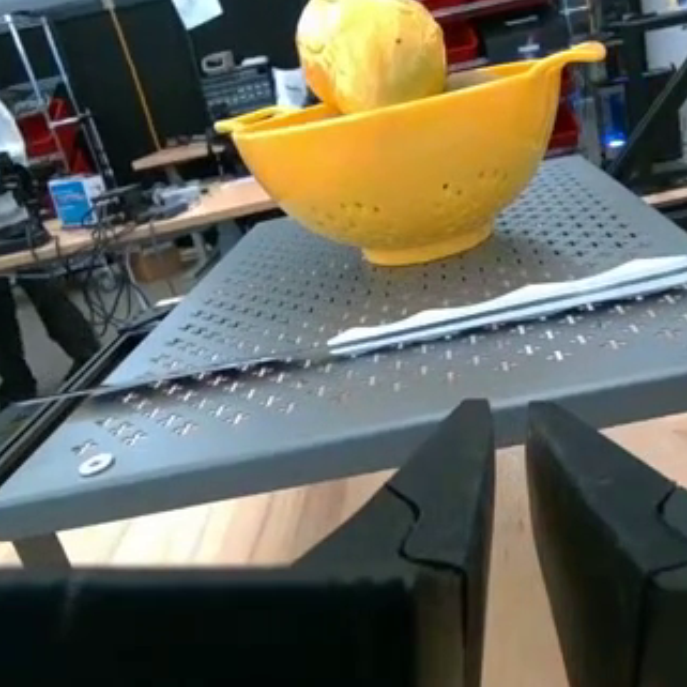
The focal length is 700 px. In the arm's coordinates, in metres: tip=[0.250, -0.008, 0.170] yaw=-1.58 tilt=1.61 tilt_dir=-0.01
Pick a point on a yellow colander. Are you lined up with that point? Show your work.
Yellow colander: at (399, 157)
Spot straight below the gripper: below the image
Error right in the image: about -0.023 m
Error up in the image: about 0.161 m
Image right, in the arm's axes = (cos(yaw), sin(yaw)) = (cos(-1.58), sin(-1.58)) = (-0.009, -1.000)
Image up, in the arm's axes = (-sin(yaw), cos(yaw)) = (1.000, -0.009)
Move = error right * image right + error up * image up = -0.023 * (-0.009, -1.000) + 0.161 * (1.000, -0.009) = (0.161, 0.022) m
Target = tip + move = (0.250, -0.008) + (0.161, 0.022) = (0.411, 0.014) m
Length of the move = sqrt(0.161^2 + 0.022^2) = 0.162 m
Lined up (within 0.02 m)? 0.162 >= 0.02, so no
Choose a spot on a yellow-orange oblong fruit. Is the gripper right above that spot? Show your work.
Yellow-orange oblong fruit: at (373, 43)
Spot straight below the gripper: below the image
Error right in the image: about -0.026 m
Error up in the image: about 0.169 m
Image right, in the arm's axes = (cos(yaw), sin(yaw)) = (cos(-1.58), sin(-1.58)) = (-0.009, -1.000)
Image up, in the arm's axes = (-sin(yaw), cos(yaw)) = (1.000, -0.009)
Move = error right * image right + error up * image up = -0.026 * (-0.009, -1.000) + 0.169 * (1.000, -0.009) = (0.169, 0.024) m
Target = tip + move = (0.250, -0.008) + (0.169, 0.024) = (0.419, 0.016) m
Length of the move = sqrt(0.169^2 + 0.024^2) = 0.171 m
Lined up (within 0.02 m)? 0.171 >= 0.02, so no
